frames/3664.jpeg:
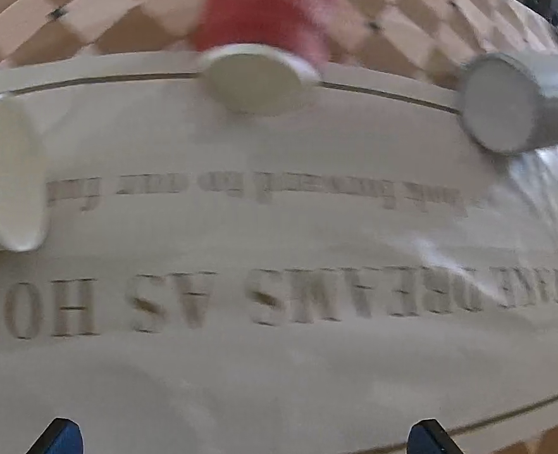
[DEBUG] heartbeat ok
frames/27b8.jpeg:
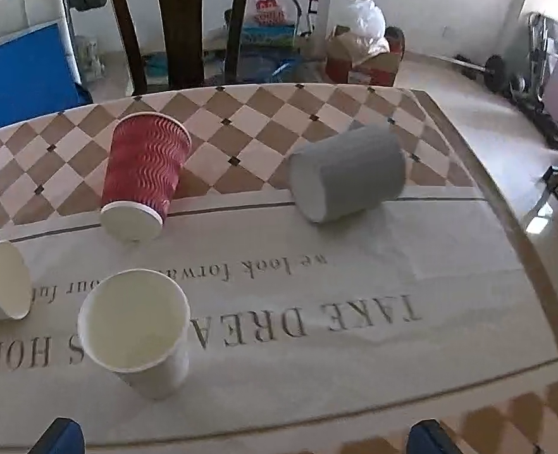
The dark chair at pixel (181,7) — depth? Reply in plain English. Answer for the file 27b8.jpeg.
Roughly 102.4 centimetres.
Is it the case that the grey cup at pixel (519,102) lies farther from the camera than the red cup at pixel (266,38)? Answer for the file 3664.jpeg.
Yes.
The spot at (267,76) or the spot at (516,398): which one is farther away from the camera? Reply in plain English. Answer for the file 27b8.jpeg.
Probably the spot at (267,76).
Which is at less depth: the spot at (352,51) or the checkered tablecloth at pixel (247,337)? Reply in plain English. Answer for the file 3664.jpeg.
That's the checkered tablecloth at pixel (247,337).
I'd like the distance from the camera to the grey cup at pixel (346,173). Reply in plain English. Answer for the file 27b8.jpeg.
Approximately 36.0 centimetres.
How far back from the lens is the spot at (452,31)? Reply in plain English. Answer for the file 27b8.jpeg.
Somewhere near 234.4 centimetres.
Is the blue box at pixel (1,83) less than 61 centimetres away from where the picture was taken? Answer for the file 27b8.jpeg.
No.
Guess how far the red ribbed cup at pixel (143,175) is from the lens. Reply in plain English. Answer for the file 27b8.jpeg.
Somewhere near 34.4 centimetres.
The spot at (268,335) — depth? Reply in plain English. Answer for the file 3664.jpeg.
I'd estimate 18.8 centimetres.
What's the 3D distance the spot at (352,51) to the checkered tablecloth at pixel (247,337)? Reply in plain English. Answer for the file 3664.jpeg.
About 21.6 centimetres.
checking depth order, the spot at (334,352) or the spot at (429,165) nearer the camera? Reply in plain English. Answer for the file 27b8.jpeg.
the spot at (334,352)
